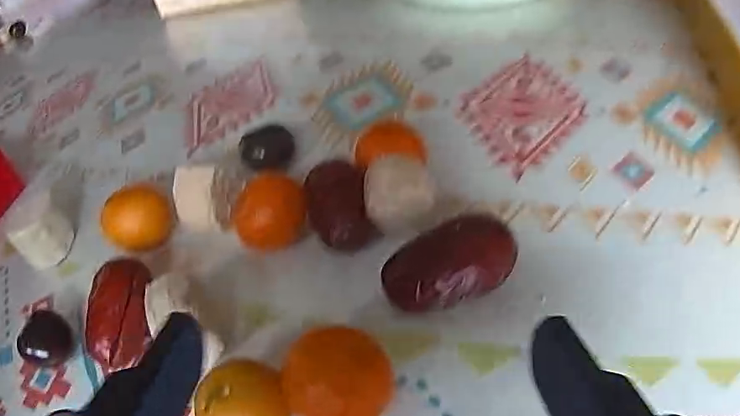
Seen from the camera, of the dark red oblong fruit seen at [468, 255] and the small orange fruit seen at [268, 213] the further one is the small orange fruit.
